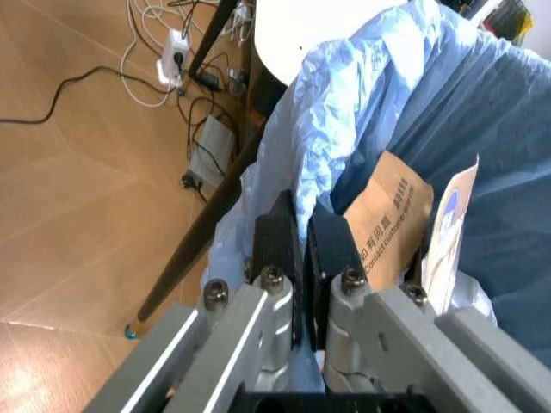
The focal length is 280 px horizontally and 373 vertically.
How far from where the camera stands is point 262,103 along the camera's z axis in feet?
0.902

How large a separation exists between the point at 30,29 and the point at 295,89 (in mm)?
1196

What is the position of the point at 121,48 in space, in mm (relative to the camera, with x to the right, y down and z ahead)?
(-600, -481, 1089)

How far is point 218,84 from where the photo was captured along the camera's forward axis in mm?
1286

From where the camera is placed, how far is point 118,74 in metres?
1.042

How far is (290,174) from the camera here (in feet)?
0.471

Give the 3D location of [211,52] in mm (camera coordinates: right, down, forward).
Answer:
(-302, -578, 1343)

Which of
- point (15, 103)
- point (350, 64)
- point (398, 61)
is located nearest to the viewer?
point (350, 64)

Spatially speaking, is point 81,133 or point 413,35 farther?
point 81,133

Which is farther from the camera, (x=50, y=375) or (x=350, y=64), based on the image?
(x=50, y=375)

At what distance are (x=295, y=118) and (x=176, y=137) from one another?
41.08 inches

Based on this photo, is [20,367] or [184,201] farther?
[184,201]

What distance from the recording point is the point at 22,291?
68.0 cm

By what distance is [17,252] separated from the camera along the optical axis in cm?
70.1

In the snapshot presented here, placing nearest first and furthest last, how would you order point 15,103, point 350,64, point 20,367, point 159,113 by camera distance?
1. point 350,64
2. point 20,367
3. point 15,103
4. point 159,113

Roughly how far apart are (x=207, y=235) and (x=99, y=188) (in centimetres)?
57.7

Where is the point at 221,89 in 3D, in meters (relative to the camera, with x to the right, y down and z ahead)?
(-0.246, -0.430, 1.318)

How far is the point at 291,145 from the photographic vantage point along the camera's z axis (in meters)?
0.142

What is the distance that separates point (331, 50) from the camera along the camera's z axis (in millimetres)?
152

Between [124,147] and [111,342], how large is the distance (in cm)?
48.7

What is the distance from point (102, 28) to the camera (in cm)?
107.3

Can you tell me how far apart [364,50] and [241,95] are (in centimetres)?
128.3

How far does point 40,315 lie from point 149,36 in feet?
2.999
